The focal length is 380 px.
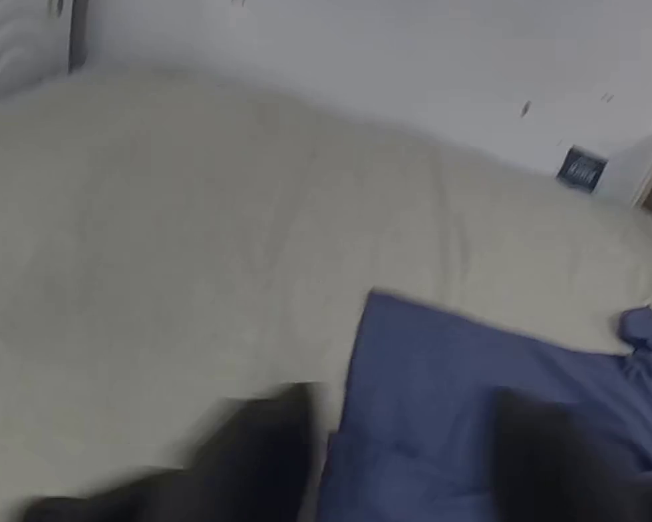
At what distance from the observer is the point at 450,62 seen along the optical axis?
99.0 cm

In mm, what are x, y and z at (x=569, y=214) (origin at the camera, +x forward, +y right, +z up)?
(880, 666, 124)

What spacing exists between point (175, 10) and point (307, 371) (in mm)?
1198

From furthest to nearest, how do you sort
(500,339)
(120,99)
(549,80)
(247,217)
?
(549,80) > (120,99) > (247,217) > (500,339)

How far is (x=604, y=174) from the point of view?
1.101m

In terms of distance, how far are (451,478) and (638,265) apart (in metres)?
0.800

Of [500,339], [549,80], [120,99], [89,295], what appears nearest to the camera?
[89,295]

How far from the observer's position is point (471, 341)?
1.470 ft

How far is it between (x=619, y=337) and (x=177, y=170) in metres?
0.815

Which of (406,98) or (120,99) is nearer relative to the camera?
(120,99)

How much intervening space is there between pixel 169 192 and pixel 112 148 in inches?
7.73

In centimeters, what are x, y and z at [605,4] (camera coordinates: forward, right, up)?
(75.9, 83.4, 81.2)

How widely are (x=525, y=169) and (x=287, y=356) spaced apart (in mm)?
1119

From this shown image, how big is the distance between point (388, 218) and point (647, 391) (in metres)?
0.522

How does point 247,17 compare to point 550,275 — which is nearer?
point 550,275

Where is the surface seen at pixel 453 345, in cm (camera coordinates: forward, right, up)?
(43.7, 15.3, -10.7)

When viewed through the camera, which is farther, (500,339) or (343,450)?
(500,339)

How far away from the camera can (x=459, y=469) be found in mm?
312

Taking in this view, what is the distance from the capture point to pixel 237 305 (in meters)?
0.430

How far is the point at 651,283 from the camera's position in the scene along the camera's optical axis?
65.4 centimetres

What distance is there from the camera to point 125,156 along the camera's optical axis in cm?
61.8

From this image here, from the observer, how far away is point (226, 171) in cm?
65.5

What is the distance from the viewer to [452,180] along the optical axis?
0.860 metres
